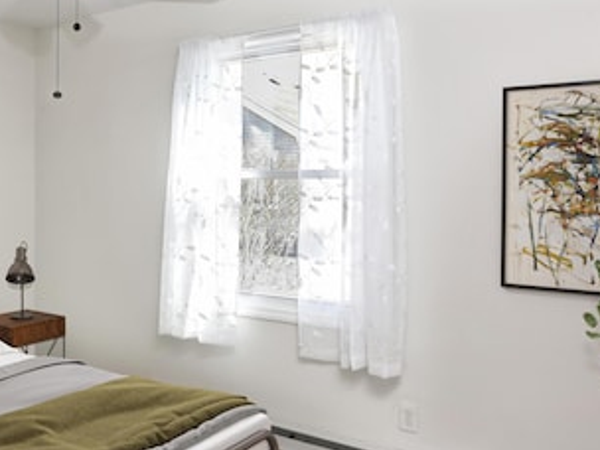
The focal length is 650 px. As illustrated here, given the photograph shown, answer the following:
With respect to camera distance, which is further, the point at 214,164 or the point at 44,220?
the point at 44,220

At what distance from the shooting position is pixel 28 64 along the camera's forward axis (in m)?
4.44

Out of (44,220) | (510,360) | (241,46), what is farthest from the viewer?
(44,220)

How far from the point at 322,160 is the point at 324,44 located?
598mm

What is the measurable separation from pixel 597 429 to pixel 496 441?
0.41 metres

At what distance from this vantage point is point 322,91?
11.0 feet

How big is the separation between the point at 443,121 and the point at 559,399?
50.6 inches

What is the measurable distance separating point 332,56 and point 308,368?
163cm

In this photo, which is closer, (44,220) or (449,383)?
(449,383)

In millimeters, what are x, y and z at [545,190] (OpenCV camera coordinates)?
(1011, -155, 2905)

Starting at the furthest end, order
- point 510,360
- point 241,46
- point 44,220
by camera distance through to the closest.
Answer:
1. point 44,220
2. point 241,46
3. point 510,360

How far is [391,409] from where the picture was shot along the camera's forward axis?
331 cm

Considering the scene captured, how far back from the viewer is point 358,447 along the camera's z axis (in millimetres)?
3331

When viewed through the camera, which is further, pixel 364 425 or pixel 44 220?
pixel 44 220

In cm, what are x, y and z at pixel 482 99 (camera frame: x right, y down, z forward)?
(80, -57, 303)

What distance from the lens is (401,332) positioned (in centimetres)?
323

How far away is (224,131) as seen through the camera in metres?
3.65

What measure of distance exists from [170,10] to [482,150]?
206cm

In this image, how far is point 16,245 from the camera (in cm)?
444

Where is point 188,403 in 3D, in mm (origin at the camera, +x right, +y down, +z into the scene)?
(-473, 740, 2715)

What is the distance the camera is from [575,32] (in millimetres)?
2837

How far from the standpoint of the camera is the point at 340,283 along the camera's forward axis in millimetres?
3330

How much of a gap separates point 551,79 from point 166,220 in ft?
7.02
